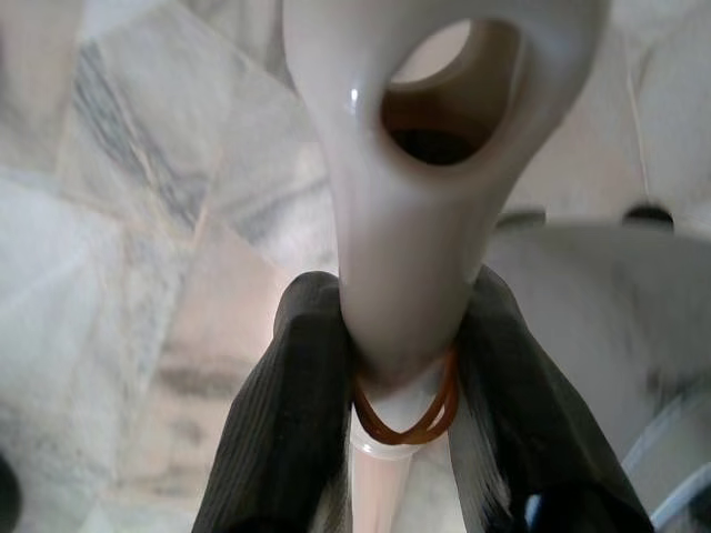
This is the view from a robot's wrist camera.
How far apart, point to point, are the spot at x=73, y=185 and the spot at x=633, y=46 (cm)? around 78 cm
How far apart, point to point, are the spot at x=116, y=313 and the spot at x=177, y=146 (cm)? around 27 cm
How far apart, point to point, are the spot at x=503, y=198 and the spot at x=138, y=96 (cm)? around 69 cm
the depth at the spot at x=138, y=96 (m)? around 0.62 m
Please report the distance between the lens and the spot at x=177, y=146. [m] around 0.63 m
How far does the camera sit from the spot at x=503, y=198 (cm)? around 6 cm
